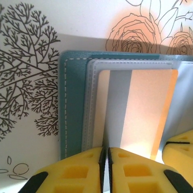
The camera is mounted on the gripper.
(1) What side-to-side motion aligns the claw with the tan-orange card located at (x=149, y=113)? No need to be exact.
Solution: Right 3cm
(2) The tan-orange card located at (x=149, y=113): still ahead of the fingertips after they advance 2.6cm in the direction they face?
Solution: No
